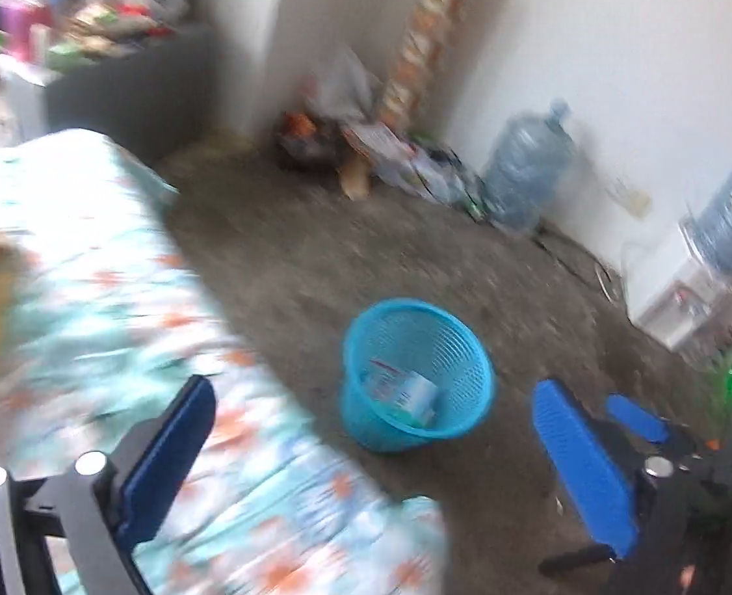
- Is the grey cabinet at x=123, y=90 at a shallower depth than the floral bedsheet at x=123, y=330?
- Nope
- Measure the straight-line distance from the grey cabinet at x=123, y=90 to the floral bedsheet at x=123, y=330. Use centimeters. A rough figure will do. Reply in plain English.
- The distance of the grey cabinet at x=123, y=90 from the floral bedsheet at x=123, y=330 is about 86 centimeters.
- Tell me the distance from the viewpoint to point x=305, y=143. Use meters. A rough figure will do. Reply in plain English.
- The distance between the lens and point x=305, y=143 is 1.13 meters.
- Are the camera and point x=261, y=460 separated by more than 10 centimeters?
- Yep
